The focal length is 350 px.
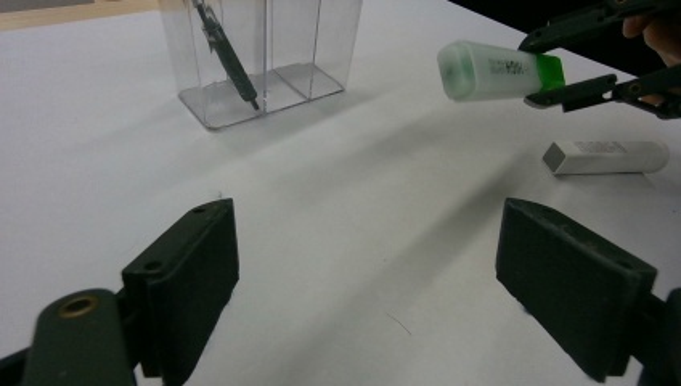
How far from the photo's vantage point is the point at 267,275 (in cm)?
16.7

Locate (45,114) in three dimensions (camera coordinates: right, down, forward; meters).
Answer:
(-0.191, -0.050, 0.225)

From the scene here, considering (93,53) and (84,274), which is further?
(93,53)

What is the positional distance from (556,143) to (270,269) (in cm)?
22.3

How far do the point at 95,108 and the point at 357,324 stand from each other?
0.226m

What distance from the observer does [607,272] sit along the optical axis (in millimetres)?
65

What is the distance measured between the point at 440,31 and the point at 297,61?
11.11 inches

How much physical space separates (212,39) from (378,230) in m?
0.143

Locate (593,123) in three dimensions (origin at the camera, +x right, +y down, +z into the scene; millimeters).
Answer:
(243, -66, 328)

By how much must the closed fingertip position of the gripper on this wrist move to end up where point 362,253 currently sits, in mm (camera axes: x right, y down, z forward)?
(2, 26, 73)

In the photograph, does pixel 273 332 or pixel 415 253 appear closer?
pixel 273 332

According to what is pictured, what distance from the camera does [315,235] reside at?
18.9cm

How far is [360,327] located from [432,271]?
5.2 centimetres

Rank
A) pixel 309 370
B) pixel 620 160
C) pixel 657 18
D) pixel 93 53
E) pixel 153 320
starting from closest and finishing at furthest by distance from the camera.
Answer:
pixel 153 320
pixel 309 370
pixel 657 18
pixel 620 160
pixel 93 53

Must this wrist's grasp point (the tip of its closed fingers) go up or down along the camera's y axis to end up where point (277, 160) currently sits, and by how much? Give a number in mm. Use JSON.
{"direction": "up", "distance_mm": 28}

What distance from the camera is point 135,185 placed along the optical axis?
19.5 centimetres

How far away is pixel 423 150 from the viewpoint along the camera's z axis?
259 millimetres

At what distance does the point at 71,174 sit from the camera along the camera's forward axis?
7.60 inches

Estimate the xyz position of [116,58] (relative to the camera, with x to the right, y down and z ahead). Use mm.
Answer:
(-185, -111, 287)

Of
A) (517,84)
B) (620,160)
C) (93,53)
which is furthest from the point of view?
(93,53)

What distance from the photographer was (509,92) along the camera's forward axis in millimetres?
170

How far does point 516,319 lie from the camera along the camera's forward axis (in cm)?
17.1

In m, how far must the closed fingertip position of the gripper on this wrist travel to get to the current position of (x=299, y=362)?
0.075

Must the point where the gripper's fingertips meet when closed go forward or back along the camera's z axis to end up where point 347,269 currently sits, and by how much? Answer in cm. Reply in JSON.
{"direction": "forward", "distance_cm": 6.5}

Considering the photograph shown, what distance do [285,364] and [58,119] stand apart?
215 millimetres

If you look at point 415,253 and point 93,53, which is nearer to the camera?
point 415,253

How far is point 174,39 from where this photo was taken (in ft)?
0.719
